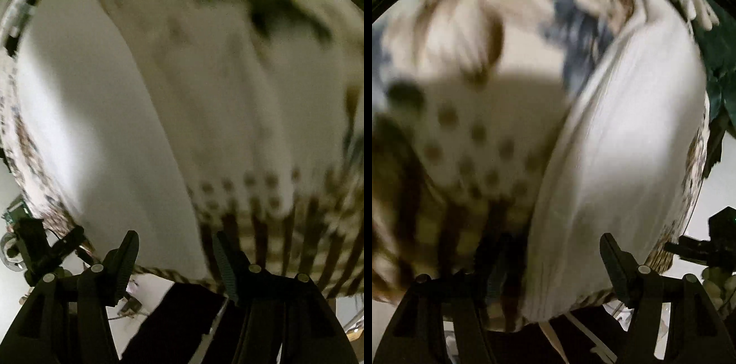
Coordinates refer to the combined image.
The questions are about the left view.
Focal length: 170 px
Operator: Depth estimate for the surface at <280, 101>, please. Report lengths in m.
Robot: 0.071m.
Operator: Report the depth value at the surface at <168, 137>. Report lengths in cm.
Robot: It's 11.6cm away.
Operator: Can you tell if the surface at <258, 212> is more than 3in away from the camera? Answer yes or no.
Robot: yes
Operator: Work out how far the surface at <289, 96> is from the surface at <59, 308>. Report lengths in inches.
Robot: They're about 5.6in apart.
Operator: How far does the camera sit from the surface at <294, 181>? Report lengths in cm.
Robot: 8.7cm or so.
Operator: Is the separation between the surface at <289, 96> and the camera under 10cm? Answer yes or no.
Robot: yes
